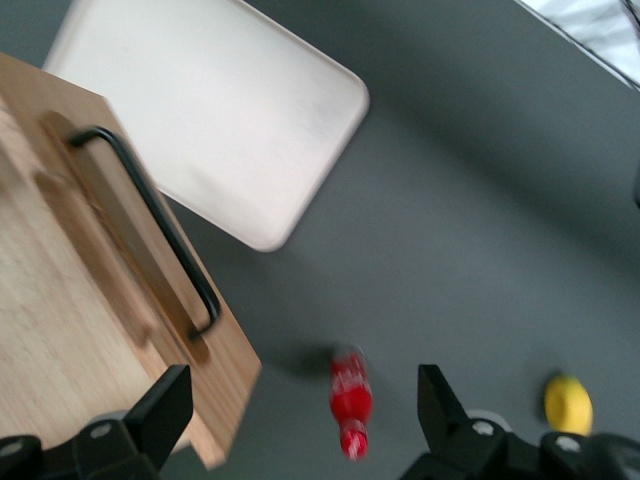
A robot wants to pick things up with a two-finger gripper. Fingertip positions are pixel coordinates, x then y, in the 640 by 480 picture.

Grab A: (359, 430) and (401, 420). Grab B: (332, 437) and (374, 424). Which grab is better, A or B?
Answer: B

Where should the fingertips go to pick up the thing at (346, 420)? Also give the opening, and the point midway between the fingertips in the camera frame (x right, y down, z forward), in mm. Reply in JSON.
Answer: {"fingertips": [[335, 425], [371, 427]], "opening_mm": 40, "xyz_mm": [31, 203, 417]}

